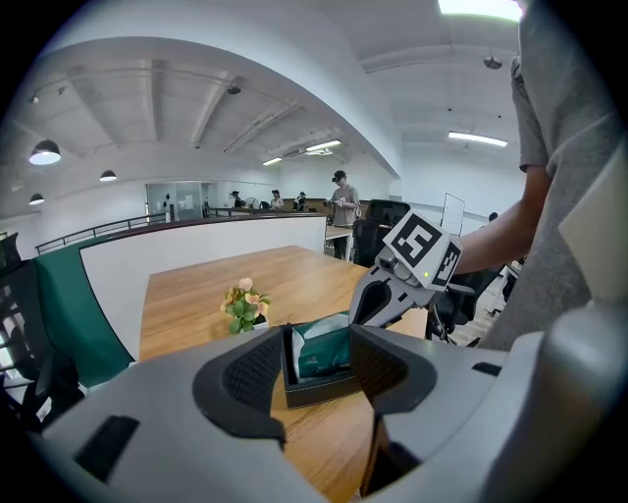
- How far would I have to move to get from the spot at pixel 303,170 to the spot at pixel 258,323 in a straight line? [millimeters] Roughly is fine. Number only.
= 5877
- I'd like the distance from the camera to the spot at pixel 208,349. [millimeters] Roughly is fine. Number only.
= 56
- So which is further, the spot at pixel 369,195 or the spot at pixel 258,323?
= spot at pixel 369,195
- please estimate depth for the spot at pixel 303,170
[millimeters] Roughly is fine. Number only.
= 5201
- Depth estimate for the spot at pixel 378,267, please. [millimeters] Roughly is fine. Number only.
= 224
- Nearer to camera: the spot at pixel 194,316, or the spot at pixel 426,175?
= spot at pixel 194,316
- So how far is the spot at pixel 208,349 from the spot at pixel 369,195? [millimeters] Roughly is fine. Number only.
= 4797
